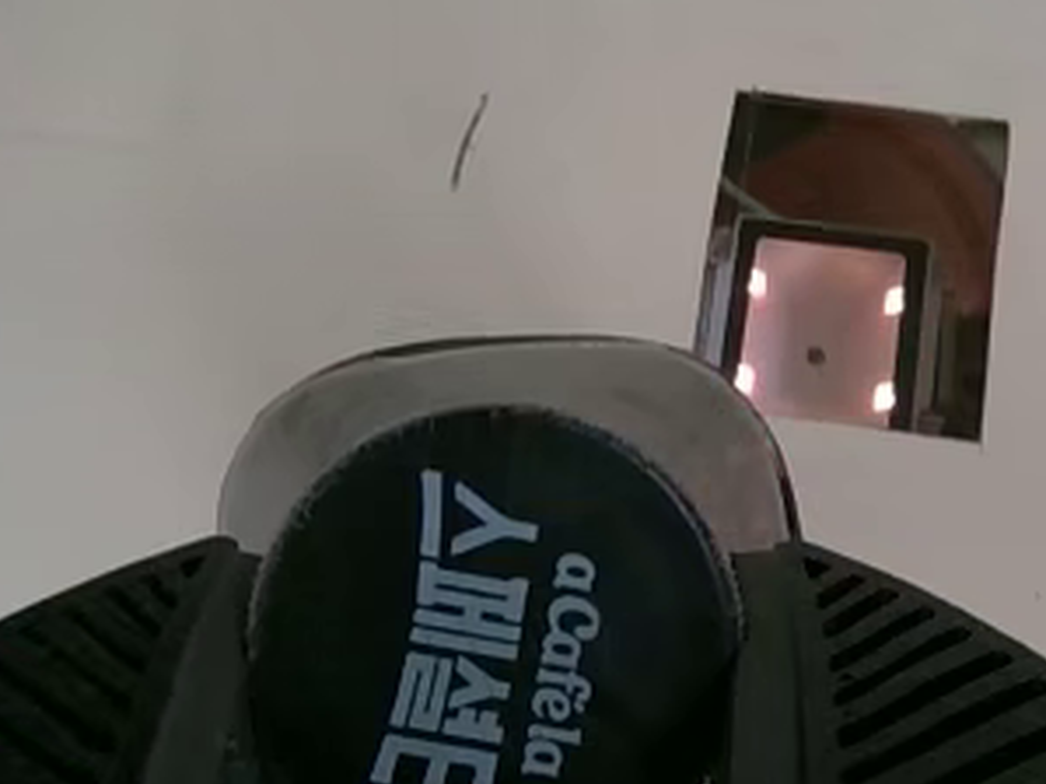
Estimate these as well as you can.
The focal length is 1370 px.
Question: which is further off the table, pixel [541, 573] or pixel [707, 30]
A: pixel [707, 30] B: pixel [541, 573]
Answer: B

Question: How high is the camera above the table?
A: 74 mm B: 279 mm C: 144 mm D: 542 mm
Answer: B

